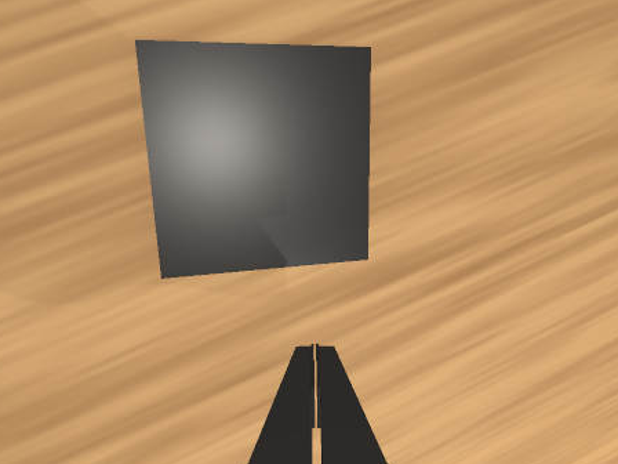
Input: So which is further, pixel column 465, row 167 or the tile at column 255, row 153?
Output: Pixel column 465, row 167
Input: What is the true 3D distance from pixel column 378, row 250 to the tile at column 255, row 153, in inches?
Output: 2.3 in
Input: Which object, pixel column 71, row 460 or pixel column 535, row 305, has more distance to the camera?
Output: Pixel column 535, row 305
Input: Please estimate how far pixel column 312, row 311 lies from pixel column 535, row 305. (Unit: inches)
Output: 4.0 in
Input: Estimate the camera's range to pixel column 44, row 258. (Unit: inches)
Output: 5.3 in
